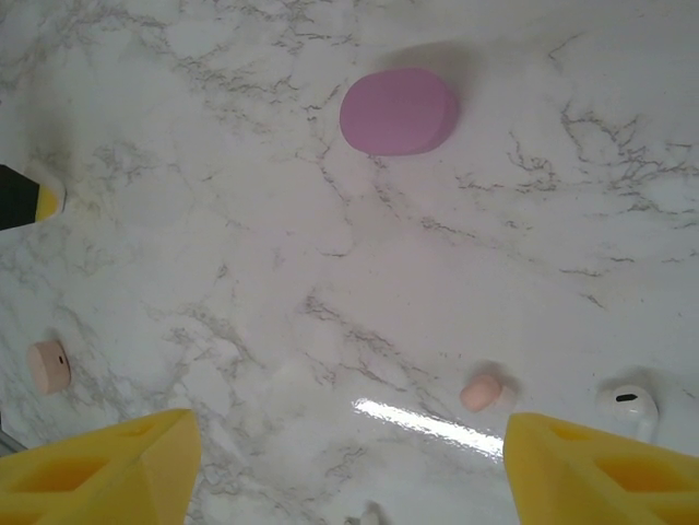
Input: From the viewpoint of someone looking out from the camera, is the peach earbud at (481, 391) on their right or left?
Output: right
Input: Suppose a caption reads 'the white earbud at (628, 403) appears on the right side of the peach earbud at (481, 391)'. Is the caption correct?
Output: yes
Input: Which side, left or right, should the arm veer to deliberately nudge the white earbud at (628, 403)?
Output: right
